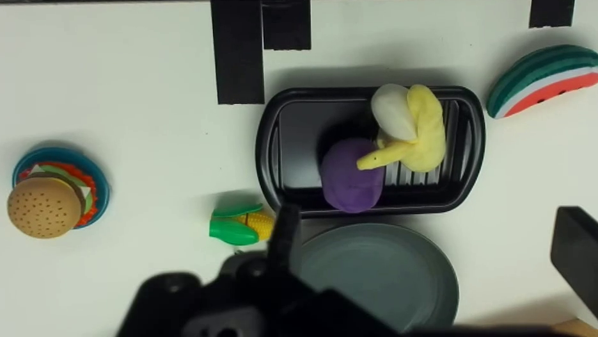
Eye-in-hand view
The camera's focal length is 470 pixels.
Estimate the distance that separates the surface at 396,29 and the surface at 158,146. 28.8 cm
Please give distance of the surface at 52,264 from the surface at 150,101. 24.0 cm
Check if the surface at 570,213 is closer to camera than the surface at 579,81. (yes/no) Yes
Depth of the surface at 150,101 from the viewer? 51.0 cm
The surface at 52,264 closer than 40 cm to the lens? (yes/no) No
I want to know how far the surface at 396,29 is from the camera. 48.9 cm
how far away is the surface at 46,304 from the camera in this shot 60.5 cm
